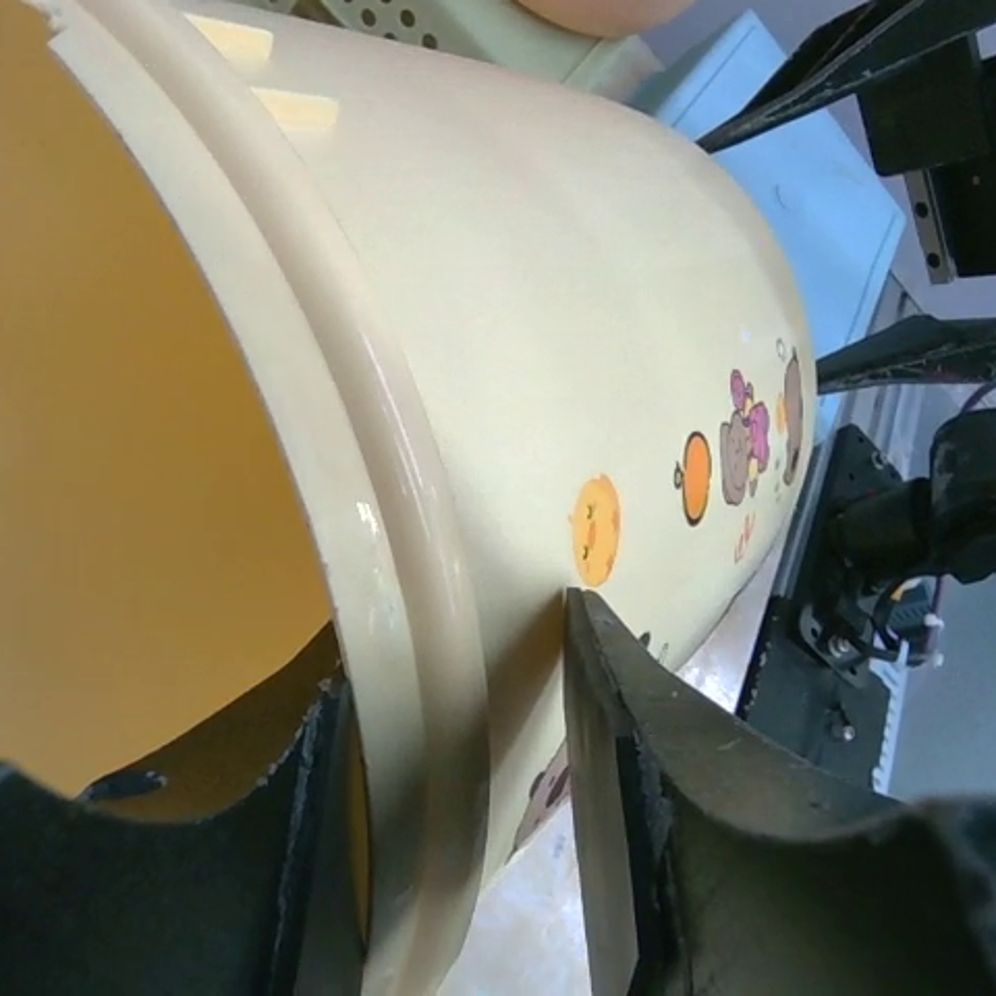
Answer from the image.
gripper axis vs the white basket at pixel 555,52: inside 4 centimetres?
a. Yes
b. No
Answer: b
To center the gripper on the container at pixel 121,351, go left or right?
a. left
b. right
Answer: a
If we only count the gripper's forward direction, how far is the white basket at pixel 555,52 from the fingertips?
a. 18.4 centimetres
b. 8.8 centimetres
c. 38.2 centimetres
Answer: c
